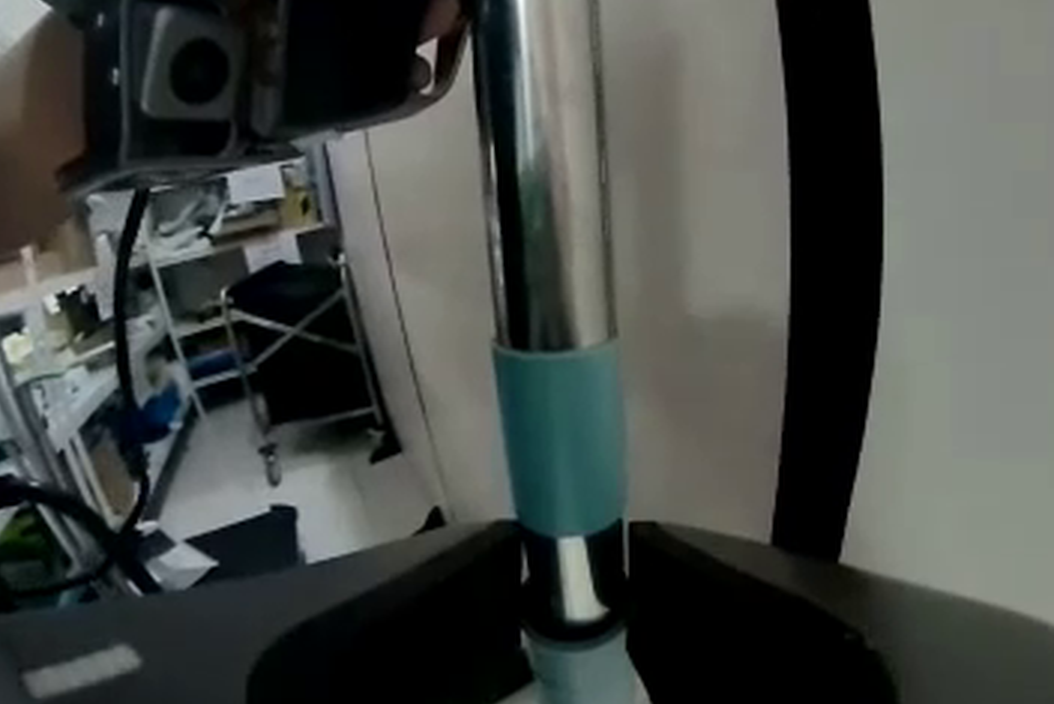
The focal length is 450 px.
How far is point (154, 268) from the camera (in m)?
2.014
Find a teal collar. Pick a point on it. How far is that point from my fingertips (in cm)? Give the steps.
Where the fingertips would meet: pixel (547, 519), depth ≈ 10.7 cm
Teal collar: pixel (561, 441), depth ≈ 8.5 cm
Forward = object depth − fingertip depth = 8.5 − 10.7 = -2.2 cm
Right of the fingertips ≈ 0.4 cm
Down from the fingertips ≈ -2.7 cm
Total distance = √(forward² + right² + down²) = √((-2.2)² + 0.4² + (-2.7)²) = 3.5 cm
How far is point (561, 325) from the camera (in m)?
0.082
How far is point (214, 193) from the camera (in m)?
2.072
